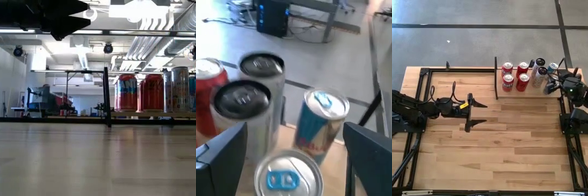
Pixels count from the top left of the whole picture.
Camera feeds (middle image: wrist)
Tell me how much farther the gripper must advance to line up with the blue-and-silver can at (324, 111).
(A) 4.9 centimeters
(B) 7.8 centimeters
(B)
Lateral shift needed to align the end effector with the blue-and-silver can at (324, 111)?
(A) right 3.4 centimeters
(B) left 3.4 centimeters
(A)
